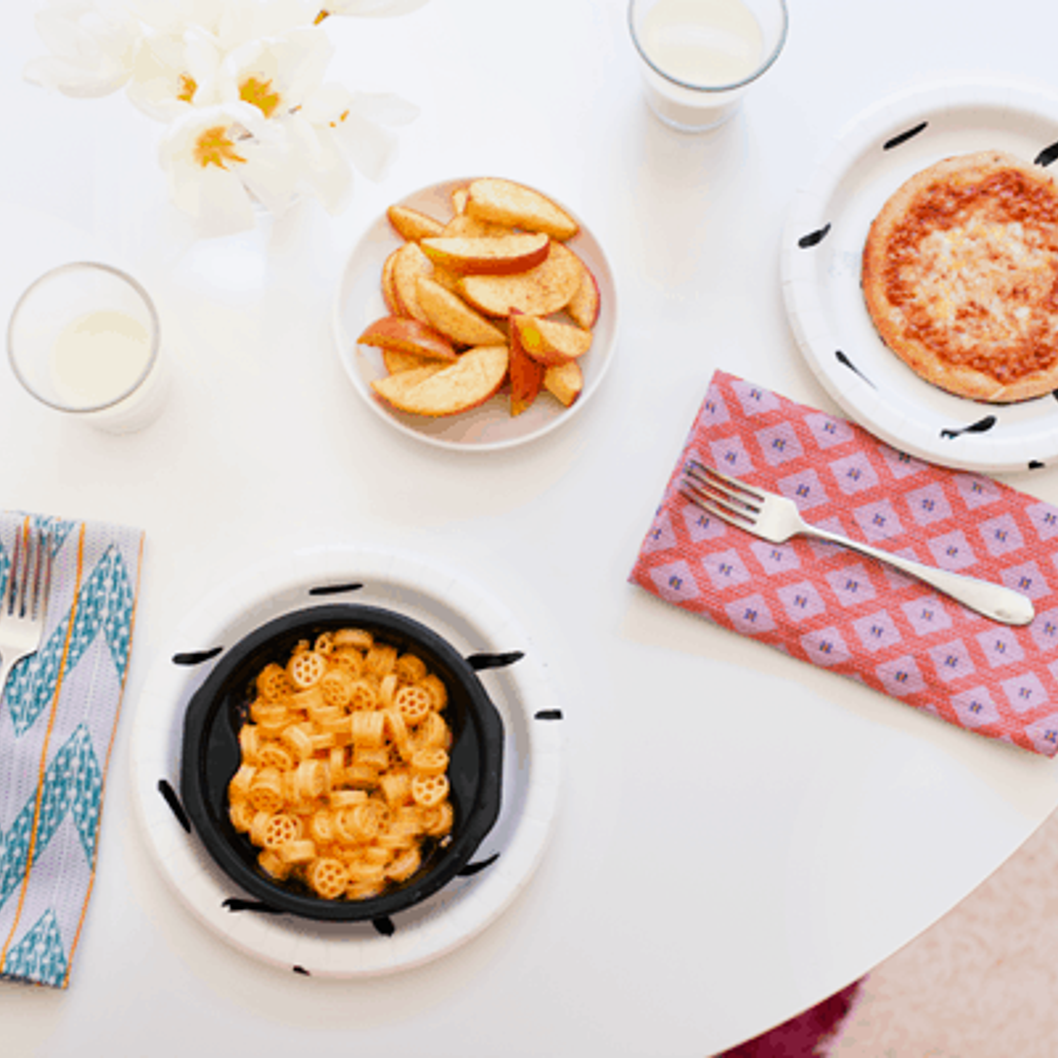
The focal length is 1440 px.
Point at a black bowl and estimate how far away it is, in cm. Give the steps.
Position in the image: (226, 757)
Endpoints: (183, 749), (501, 765)
Apparent size = sqrt((501 - 183)**2 + (765 - 749)**2) = 318 px
True size ~ 14.9 cm
Depth = focal length * true size / apparent size = 1440 * 14.9 / 318 = 67.5 cm
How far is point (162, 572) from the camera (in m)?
0.73
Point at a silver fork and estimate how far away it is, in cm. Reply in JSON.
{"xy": [9, 651], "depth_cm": 71.8}
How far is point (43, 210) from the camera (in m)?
0.75
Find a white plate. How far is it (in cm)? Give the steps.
Position in the image: (519, 760)
Endpoints: (313, 554), (403, 966)
Apparent size = sqrt((403 - 313)**2 + (966 - 554)**2) = 422 px
True size ~ 20.8 cm
Depth = focal length * true size / apparent size = 1440 * 20.8 / 422 = 71.0 cm
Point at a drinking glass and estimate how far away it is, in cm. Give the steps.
Position in the image: (91, 347)
Endpoints: (40, 276), (146, 424)
Apparent size = sqrt((146 - 40)**2 + (424 - 276)**2) = 182 px
True size ~ 9.0 cm
Depth = focal length * true size / apparent size = 1440 * 9.0 / 182 = 71.2 cm
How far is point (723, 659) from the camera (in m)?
0.74
